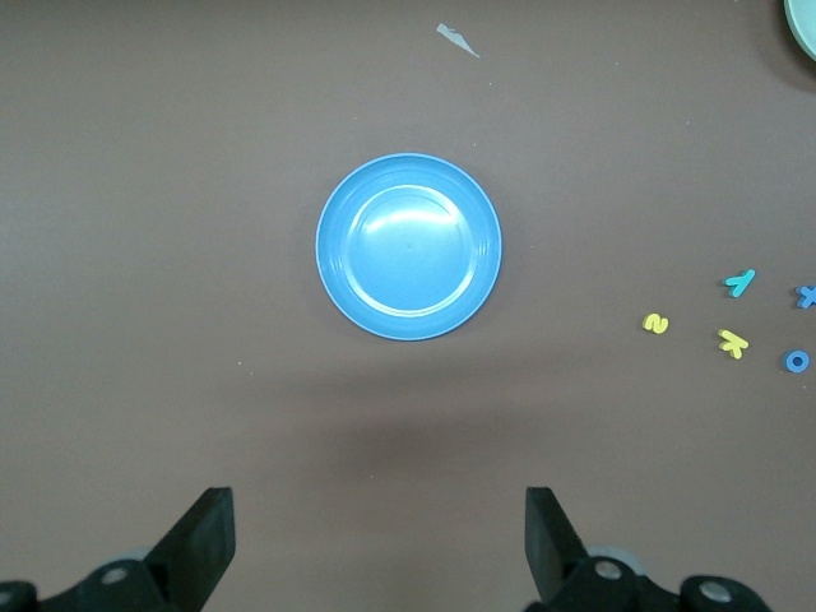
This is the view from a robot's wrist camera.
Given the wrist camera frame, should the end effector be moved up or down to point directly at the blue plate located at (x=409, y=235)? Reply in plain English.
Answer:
Up, as the camera sees it.
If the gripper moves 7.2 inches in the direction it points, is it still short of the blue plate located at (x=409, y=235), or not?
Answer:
Yep
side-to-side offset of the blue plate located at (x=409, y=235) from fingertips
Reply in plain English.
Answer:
0.3 inches right, more or less.
